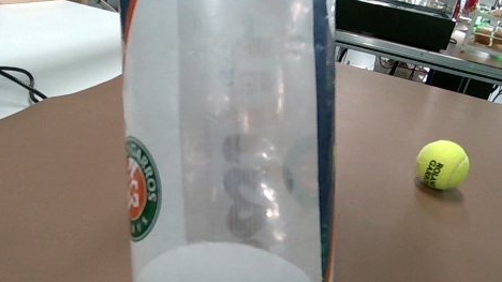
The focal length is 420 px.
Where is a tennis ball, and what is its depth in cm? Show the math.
Location: (441, 160)
Edge pixels: (443, 141), (443, 189)
Size in the image = 189 − 141 = 48 px
True size ≈ 6.6 cm
Distance = focal length × true size / size in the image = 420 × 6.6 / 48 = 57.8 cm
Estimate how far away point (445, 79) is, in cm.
183.9
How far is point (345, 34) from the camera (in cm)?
175.0
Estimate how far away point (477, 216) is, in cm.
53.6
